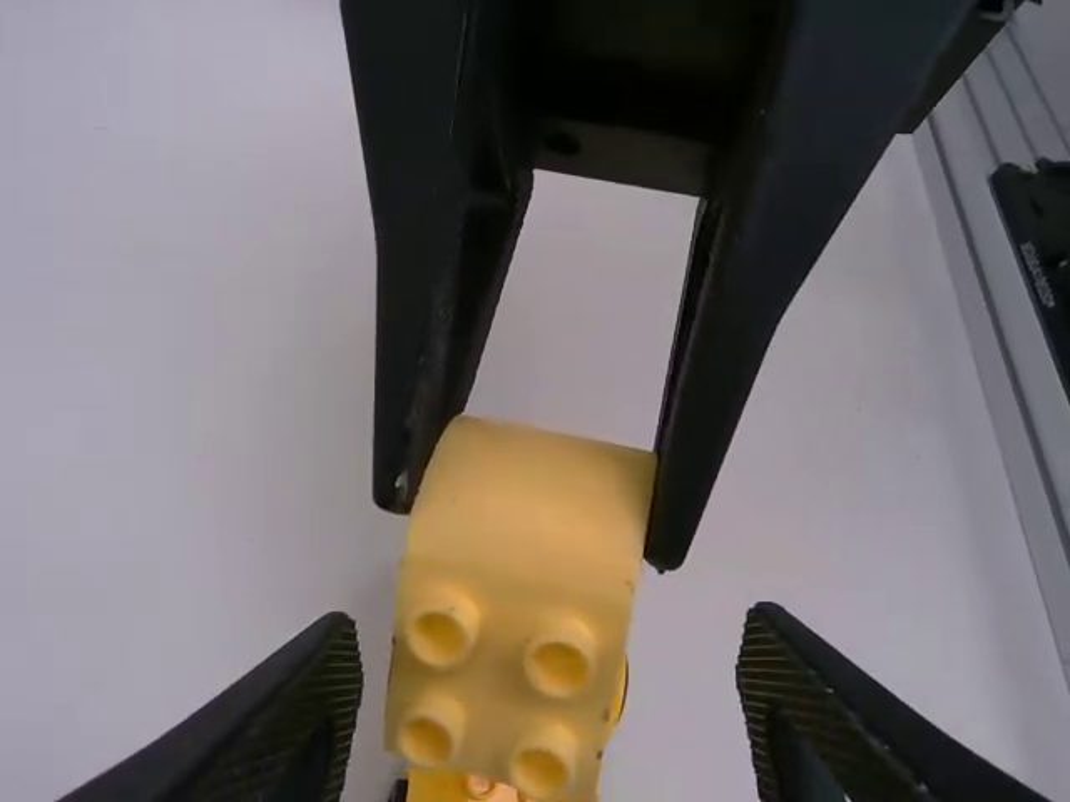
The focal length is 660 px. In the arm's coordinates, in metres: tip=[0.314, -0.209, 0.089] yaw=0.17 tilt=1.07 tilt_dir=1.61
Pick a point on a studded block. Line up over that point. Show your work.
Studded block: pixel (519, 578)
Where the gripper would land: (552, 643)
Offset right in the picture ~ -0.008 m
Offset up in the picture ~ 0.003 m
Picture right, in the arm's axes = (cos(yaw), sin(yaw)) = (cos(0.17), sin(0.17)) = (0.986, 0.169)
Picture up, in the arm's axes = (-sin(yaw), cos(yaw)) = (-0.169, 0.986)
Move = offset right * picture right + offset up * picture up = -0.008 * (0.986, 0.169) + 0.003 * (-0.169, 0.986) = (-0.008, 0.002) m
Target = tip + move = (0.314, -0.209) + (-0.008, 0.002) = (0.306, -0.207) m
Length of the move = sqrt((-0.008)**2 + 0.002**2) = 0.008 m
Already lined up (within 0.02 m)? 0.008 < 0.02, so yes
